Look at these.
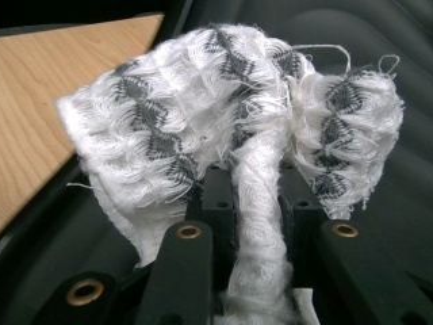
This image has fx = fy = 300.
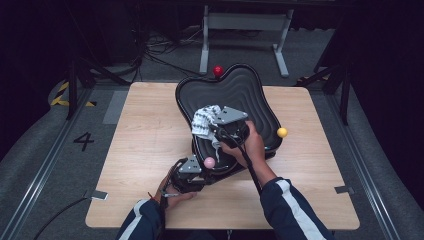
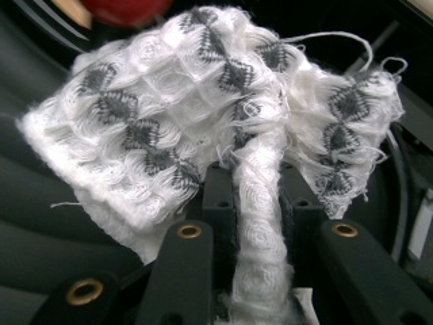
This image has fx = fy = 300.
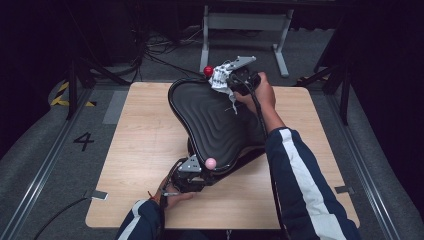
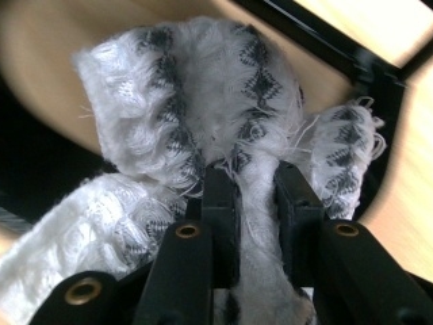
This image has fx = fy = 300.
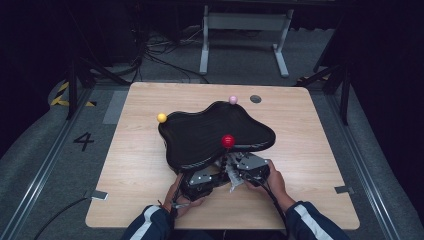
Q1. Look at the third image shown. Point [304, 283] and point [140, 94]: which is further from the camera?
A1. point [140, 94]

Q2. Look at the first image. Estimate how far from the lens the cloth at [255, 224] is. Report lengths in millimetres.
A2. 80

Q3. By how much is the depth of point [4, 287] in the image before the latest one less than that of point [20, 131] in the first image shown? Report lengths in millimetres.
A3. 202

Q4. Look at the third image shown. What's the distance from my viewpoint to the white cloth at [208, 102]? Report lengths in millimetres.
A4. 102

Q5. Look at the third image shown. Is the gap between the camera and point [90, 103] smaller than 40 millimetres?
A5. no

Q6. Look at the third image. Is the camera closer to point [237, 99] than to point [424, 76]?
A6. yes

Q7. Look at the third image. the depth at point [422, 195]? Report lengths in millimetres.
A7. 1509

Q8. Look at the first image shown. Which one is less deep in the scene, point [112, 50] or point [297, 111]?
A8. point [297, 111]

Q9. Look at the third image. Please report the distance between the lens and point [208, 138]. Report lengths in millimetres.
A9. 109

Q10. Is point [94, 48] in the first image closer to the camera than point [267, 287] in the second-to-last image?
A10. no

